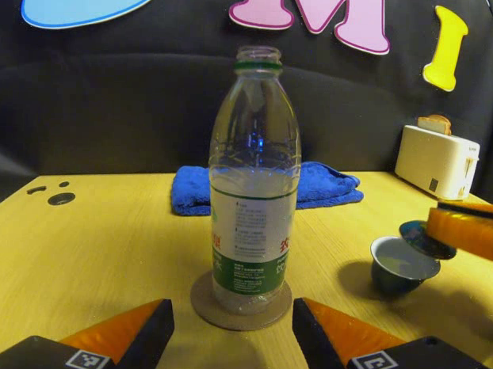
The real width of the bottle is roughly 5.5 cm.
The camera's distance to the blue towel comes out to 44.1 cm.
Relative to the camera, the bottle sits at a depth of 14.2 cm.
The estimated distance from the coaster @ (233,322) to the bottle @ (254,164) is 14.6 cm.
